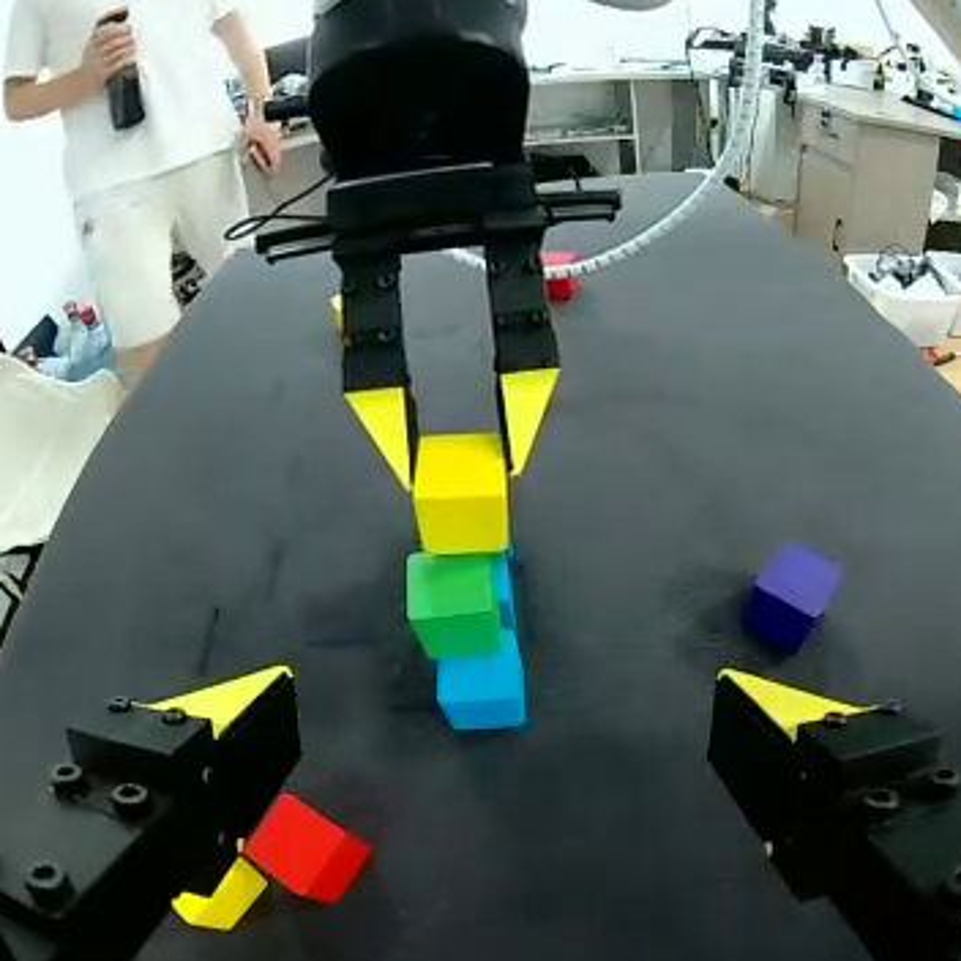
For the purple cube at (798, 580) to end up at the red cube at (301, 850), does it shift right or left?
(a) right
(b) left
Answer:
b
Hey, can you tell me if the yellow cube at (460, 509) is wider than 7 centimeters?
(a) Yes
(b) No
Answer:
b
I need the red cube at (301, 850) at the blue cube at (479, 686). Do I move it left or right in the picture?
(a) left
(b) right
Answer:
b
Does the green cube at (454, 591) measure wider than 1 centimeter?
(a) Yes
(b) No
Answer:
a
